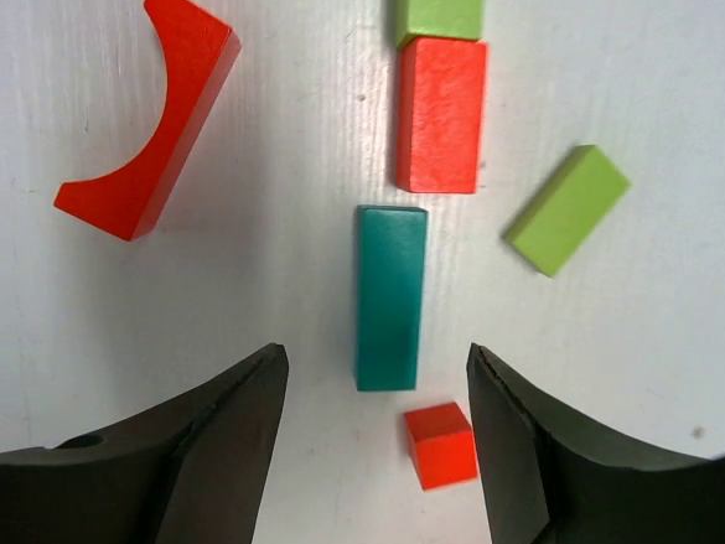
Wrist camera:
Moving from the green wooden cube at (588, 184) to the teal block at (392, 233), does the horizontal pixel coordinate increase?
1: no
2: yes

1

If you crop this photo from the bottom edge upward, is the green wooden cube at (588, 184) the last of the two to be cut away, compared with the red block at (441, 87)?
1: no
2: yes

1

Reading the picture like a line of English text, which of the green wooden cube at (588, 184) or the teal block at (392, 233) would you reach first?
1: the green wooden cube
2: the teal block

2

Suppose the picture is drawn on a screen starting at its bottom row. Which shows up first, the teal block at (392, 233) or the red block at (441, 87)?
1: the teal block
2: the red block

1

